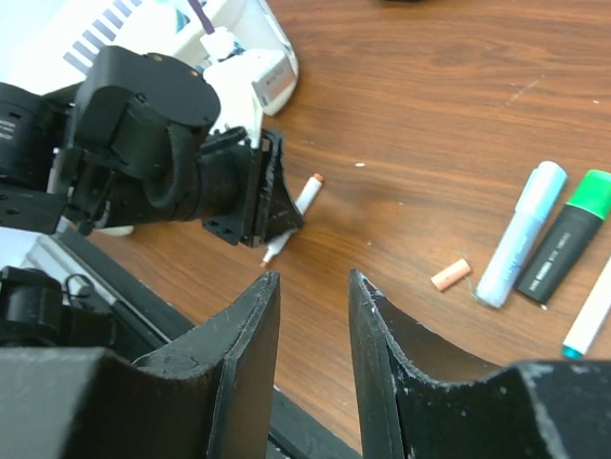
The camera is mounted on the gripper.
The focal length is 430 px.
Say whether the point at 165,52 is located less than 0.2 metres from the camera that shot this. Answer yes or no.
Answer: no
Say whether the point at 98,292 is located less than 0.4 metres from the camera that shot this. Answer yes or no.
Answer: no
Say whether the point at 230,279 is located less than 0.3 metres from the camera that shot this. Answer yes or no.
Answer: no
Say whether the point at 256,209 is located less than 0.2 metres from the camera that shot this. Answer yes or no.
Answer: no
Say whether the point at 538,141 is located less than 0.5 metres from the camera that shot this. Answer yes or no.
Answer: yes
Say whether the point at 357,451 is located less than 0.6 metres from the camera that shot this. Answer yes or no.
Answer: yes
